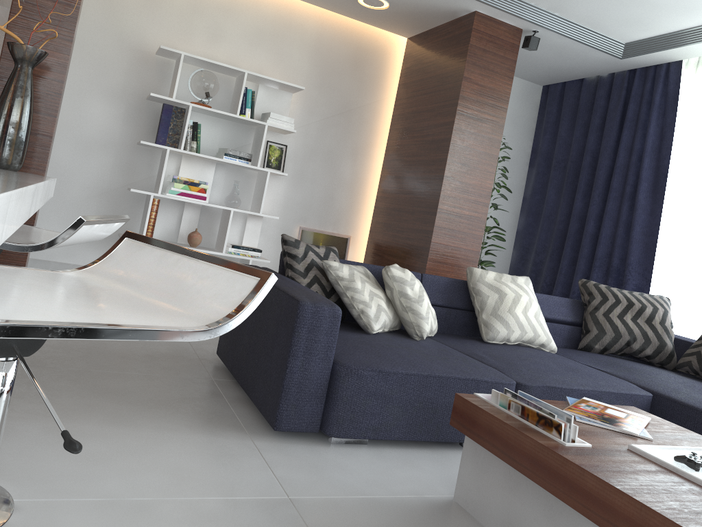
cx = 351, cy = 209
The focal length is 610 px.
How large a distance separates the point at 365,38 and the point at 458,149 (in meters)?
1.57

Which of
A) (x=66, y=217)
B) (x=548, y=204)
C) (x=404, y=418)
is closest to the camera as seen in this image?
(x=404, y=418)

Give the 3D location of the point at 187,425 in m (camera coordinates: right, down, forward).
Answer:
(-0.57, 0.75, 2.11)

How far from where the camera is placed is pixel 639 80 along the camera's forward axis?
16.7 ft

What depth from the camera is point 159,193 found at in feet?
14.8

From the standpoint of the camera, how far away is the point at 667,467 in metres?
1.55

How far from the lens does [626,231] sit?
4.96 m

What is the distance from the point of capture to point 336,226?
5.44 meters

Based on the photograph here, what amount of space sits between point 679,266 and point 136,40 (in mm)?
4445

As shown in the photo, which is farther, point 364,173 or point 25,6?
point 364,173

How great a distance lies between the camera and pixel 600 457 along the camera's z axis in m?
1.53

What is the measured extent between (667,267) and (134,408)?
405cm

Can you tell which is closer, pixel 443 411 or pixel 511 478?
pixel 511 478

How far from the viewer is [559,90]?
5.92 meters

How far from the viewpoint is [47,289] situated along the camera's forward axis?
2.59 feet

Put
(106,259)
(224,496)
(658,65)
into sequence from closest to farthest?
1. (106,259)
2. (224,496)
3. (658,65)

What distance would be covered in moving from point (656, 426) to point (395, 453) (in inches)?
35.2

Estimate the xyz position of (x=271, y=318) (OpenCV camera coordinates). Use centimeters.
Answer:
(-31, 43, 237)

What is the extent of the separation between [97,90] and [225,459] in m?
3.51

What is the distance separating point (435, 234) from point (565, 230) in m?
1.70

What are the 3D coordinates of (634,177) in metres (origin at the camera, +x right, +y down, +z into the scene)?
(2.33, -0.26, 4.97)

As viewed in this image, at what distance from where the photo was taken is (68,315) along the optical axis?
2.18ft

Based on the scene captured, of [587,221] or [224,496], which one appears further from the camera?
[587,221]
